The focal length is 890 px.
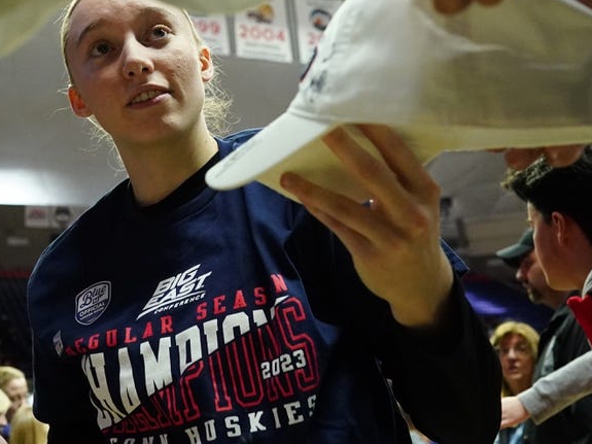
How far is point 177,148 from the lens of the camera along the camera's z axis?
42.7 inches

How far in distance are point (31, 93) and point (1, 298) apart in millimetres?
4315

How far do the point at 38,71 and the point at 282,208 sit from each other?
10.1 metres

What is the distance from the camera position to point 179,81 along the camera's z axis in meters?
1.04

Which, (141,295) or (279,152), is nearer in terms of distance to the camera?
(279,152)

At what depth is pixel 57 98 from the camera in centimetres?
1080

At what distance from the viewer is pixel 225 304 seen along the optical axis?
0.95 m

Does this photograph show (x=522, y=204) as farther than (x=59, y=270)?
Yes

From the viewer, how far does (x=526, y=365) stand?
12.1 feet

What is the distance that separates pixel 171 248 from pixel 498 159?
1218 cm

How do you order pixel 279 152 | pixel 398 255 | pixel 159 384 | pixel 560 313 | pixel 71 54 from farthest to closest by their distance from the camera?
pixel 560 313 > pixel 71 54 > pixel 159 384 > pixel 398 255 > pixel 279 152

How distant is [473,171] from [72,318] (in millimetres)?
12883

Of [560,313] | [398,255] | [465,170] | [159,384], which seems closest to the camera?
[398,255]

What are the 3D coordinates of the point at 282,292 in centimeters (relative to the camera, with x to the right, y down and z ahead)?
(-1, 7, 94)

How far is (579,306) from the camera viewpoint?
137cm

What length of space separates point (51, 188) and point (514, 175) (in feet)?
40.2

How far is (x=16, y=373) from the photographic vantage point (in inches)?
218

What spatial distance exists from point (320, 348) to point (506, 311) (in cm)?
1476

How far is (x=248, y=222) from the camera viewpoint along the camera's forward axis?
3.39ft

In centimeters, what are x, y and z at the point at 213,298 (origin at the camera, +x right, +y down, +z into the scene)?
(-9, 8, 97)

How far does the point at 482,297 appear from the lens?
15605mm

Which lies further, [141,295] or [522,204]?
[522,204]

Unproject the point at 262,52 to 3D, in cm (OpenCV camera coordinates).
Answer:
(-33, -166, 862)
